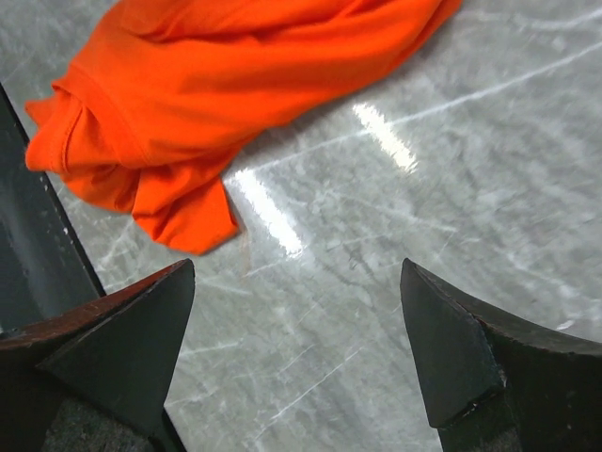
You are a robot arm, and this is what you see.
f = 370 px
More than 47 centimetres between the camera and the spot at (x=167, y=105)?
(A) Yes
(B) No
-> (B) No
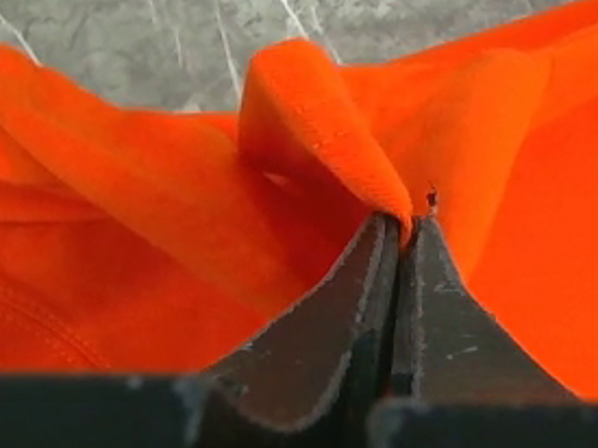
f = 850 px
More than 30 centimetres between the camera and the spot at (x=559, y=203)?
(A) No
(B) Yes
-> (B) Yes
